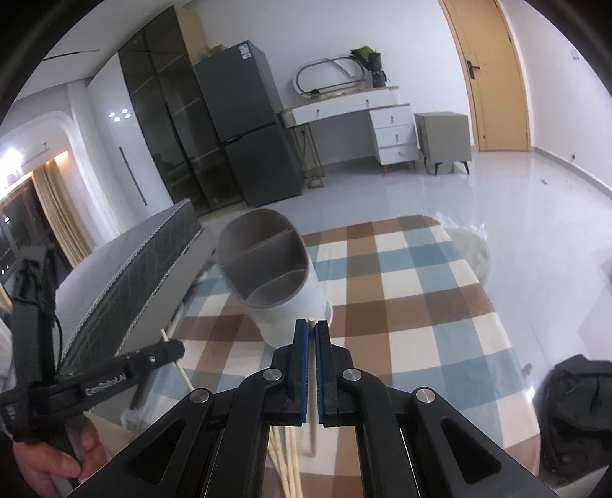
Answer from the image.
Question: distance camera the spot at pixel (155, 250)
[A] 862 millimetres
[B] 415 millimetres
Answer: [A] 862 millimetres

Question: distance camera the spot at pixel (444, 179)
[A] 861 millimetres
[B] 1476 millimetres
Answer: [B] 1476 millimetres

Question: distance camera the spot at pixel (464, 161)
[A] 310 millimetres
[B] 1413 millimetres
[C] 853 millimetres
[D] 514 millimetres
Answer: [B] 1413 millimetres

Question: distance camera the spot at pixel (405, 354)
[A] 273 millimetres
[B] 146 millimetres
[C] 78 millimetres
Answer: [A] 273 millimetres

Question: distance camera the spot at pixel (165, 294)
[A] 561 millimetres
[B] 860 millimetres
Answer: [B] 860 millimetres

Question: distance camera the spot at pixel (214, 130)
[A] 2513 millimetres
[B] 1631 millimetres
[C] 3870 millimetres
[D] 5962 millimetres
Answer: [B] 1631 millimetres

